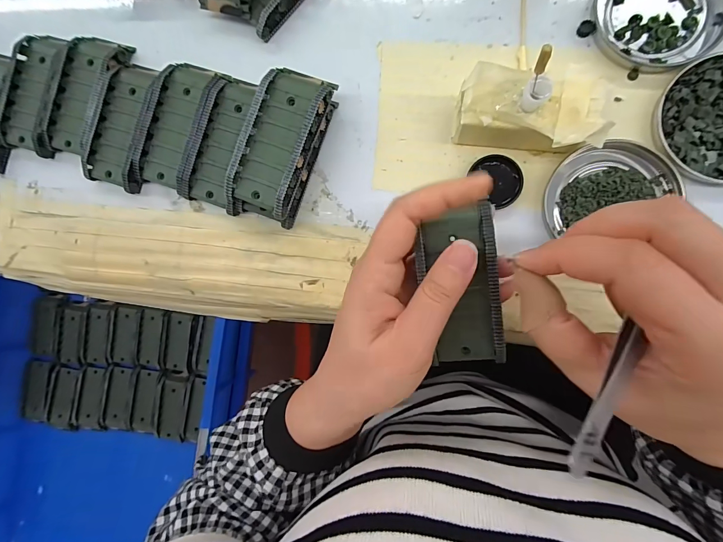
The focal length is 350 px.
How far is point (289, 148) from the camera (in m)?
0.225
